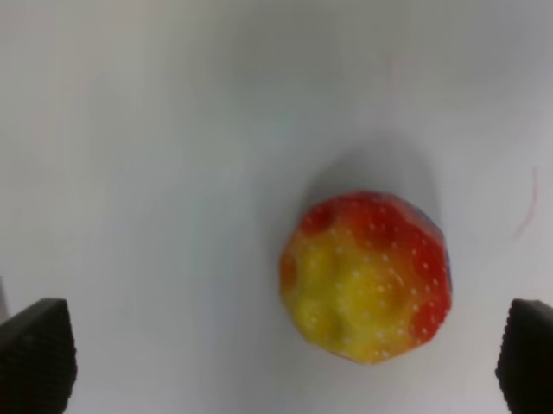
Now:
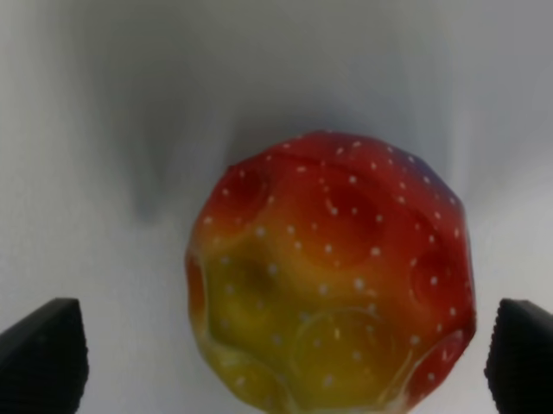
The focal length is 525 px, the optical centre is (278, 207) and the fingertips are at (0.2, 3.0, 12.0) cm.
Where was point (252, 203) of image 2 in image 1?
[326, 221]
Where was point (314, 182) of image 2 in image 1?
[361, 210]
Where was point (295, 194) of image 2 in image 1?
[351, 215]
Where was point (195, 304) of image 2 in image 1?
[287, 282]
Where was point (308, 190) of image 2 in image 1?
[358, 213]
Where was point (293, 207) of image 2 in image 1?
[350, 221]
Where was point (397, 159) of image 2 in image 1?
[406, 204]
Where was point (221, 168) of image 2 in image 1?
[300, 210]
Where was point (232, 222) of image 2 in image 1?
[314, 232]
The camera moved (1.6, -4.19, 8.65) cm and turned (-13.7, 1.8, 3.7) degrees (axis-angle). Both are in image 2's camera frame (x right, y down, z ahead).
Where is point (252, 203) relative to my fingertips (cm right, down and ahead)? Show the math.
Same point in image 1: (326, 221)
Lens distortion: small
Without the rotation = (326, 221) rotated by (13.7, -1.8, -3.7) degrees = (307, 91)
Parallax in y = 91 - 203 = -112 px
Pixels from centre = 91 - 207 = -116 px
Depth = (focal length * move down - pixels from centre * move ahead) / parallax = (525 * (-4.19) - (-116) * 8.65) / (-112) = (-2199.75 - (-1003.4)) / (-112) = -1196.35 / (-112) = 10.7 cm
Right of the camera = (x - centre x) * depth / focal length = (252 - 278) * 10.7 / 525 = -0.5 cm
Down from the camera = (y - centre y) * depth / focal length = (203 - 207) * 10.7 / 525 = -0.1 cm
From the fingertips = (right, down, depth) - fingertips = (-0.5, -0.1, 10.7) - (0.2, 3.0, 12.0) = (-0.7, -3.1, -1.3) cm
Would closing now pinch that exact spot? no
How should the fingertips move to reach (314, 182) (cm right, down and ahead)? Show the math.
Same point in image 1: (361, 210)
Lens distortion: small
Without the rotation = (361, 210) rotated by (13.7, -1.8, -3.7) degrees = (342, 77)
Parallax in y = 77 - 182 = -105 px
Pixels from centre = 77 - 207 = -130 px
Depth = (focal length * move down - pixels from centre * move ahead) / parallax = (525 * (-4.19) - (-130) * 8.65) / (-105) = (-2199.75 - (-1124.5)) / (-105) = -1075.25 / (-105) = 10.2 cm
Right of the camera = (x - centre x) * depth / focal length = (314 - 278) * 10.2 / 525 = 0.7 cm
Down from the camera = (y - centre y) * depth / focal length = (182 - 207) * 10.2 / 525 = -0.5 cm
From the fingertips = (right, down, depth) - fingertips = (0.7, -0.5, 10.2) - (0.2, 3.0, 12.0) = (0.5, -3.5, -1.8) cm
Would closing now pinch that exact spot? no
